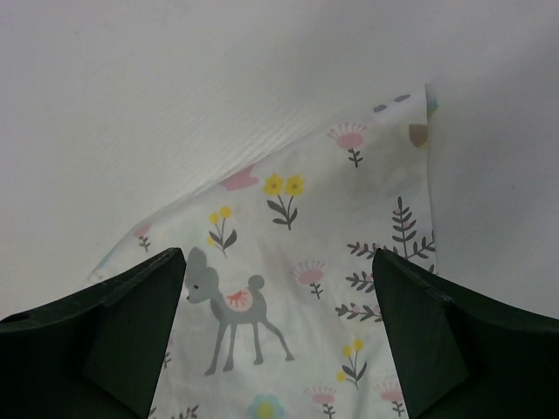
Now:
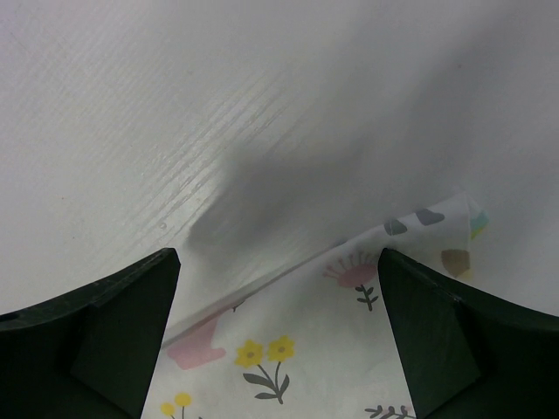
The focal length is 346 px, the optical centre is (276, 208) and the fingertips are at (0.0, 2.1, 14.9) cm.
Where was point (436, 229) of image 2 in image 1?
[405, 109]
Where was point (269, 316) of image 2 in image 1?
[288, 159]
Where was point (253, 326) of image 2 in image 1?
[278, 165]
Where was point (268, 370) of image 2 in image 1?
[284, 201]
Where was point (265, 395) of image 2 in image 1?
[279, 221]
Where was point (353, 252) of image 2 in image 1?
[348, 122]
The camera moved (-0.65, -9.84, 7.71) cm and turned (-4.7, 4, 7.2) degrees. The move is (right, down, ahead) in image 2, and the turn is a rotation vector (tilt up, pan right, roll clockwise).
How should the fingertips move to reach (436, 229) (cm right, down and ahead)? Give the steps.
In image 1: (405, 109)
Lens distortion: small
Corrected for the turn = (405, 109) rotated by (4.7, -4, -7.2) degrees = (366, 66)
Disparity in y = 66 - 229 = -163 px
Pixels from centre = 66 - 208 = -142 px
Depth = (focal length × move down - pixels from centre × move ahead) / disparity = (346 × (-9.84) - (-142) × 7.71) / (-163) = (-3404.64 - (-1094.82)) / (-163) = -2309.82 / (-163) = 14.2 cm
Right of the camera = (x - centre x) × depth / focal length = (436 - 276) × 14.2 / 346 = 6.6 cm
Down from the camera = (y - centre y) × depth / focal length = (229 - 208) × 14.2 / 346 = 0.9 cm
Offset = (right, down, depth) - fingertips = (6.6, 0.9, 14.2) - (0.0, 2.1, 14.9) = (6.6, -1.2, -0.7) cm
Would closing now pinch that exact spot? no
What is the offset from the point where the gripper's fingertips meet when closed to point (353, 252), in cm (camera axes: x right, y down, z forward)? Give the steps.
In image 1: (348, 122)
Lens distortion: small
Corrected for the turn = (348, 122) rotated by (4.7, -4, -7.2) degrees = (311, 85)
Disparity in y = 85 - 252 = -167 px
Pixels from centre = 85 - 208 = -123 px
Depth = (focal length × move down - pixels from centre × move ahead) / disparity = (346 × (-9.84) - (-123) × 7.71) / (-167) = (-3404.64 - (-948.33)) / (-167) = -2456.31 / (-167) = 14.7 cm
Right of the camera = (x - centre x) × depth / focal length = (353 - 276) × 14.7 / 346 = 3.3 cm
Down from the camera = (y - centre y) × depth / focal length = (252 - 208) × 14.7 / 346 = 1.9 cm
Offset = (right, down, depth) - fingertips = (3.3, 1.9, 14.7) - (0.0, 2.1, 14.9) = (3.3, -0.2, -0.2) cm
Would closing now pinch that exact spot? maybe
